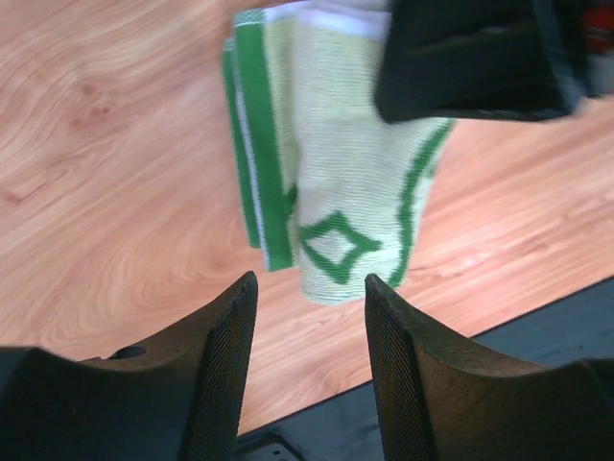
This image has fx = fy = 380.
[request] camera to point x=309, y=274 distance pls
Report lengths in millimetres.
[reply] about 186 mm
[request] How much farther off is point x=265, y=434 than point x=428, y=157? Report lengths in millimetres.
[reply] about 173 mm
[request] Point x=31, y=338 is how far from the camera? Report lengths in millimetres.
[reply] about 254 mm
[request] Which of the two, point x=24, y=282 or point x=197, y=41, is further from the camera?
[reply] point x=24, y=282
